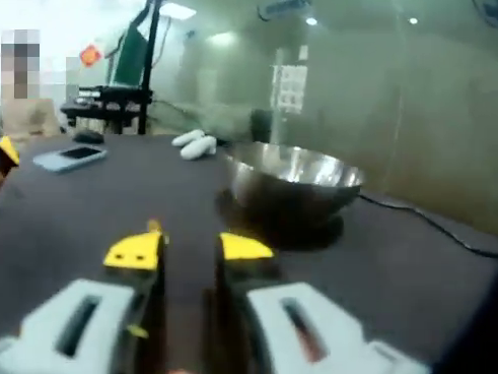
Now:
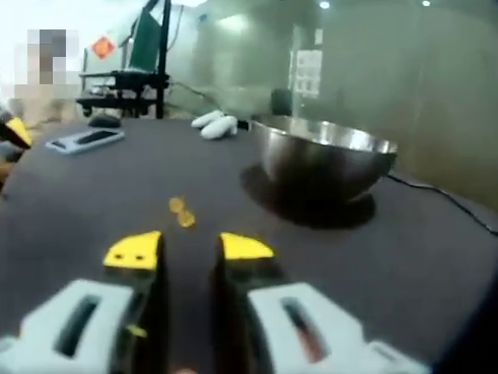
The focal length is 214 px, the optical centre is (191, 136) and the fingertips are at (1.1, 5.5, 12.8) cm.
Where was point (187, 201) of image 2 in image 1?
[162, 223]
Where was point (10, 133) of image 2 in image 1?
out of view
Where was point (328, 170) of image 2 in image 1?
[292, 202]
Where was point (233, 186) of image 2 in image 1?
[209, 208]
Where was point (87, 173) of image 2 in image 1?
[73, 192]
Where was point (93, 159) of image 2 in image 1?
[79, 176]
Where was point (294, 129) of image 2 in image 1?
[267, 156]
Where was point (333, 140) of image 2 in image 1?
[302, 169]
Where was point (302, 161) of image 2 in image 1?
[267, 194]
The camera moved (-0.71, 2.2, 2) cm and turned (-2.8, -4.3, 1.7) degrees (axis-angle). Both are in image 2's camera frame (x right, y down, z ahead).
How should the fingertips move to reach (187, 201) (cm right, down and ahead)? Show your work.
In image 1: (162, 223)
Lens distortion: too large to triangulate
Depth by eye ~ 23.1 cm
Right of the camera ~ -0.4 cm
Down from the camera ~ 7.2 cm
From the fingertips = (right, down, depth) - fingertips = (-0.4, 7.2, 23.1) - (1.1, 5.5, 12.8) = (-1.5, 1.7, 10.3) cm
Between the fingers? no
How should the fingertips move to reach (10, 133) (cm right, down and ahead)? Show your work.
In image 1: out of view, so can't triangulate
Depth by eye ~ 19.8 cm
Right of the camera ~ -22.7 cm
Down from the camera ~ -0.4 cm
From the fingertips = (right, down, depth) - fingertips = (-22.7, -0.4, 19.8) - (1.1, 5.5, 12.8) = (-23.8, -5.9, 7.0) cm
Between the fingers? no
